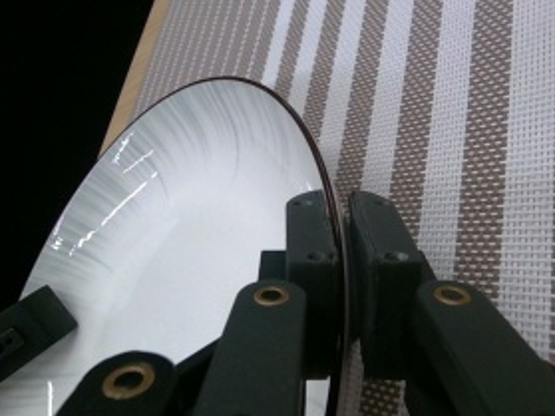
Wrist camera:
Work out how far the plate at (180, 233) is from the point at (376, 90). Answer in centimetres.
9.9 centimetres
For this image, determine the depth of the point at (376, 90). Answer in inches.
5.8 inches
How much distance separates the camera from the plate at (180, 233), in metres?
0.186 metres
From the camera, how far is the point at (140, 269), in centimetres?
19.5 centimetres
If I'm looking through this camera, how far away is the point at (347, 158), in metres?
0.148 metres
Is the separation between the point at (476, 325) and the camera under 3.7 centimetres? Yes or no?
no
